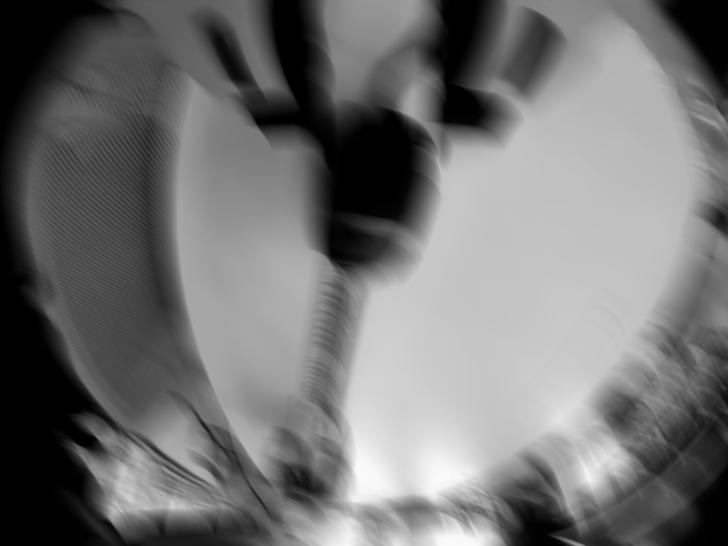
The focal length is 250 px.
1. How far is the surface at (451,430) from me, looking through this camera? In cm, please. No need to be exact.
36 centimetres
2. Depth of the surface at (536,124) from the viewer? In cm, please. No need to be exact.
14 centimetres
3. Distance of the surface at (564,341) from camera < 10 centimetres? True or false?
False
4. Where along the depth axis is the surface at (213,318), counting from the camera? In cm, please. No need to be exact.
23 centimetres
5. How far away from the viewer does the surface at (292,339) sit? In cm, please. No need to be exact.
24 centimetres
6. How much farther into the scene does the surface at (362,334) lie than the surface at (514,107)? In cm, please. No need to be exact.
10 centimetres
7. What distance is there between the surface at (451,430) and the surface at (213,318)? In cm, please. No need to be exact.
42 centimetres
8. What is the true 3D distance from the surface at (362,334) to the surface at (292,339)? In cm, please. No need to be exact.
7 centimetres
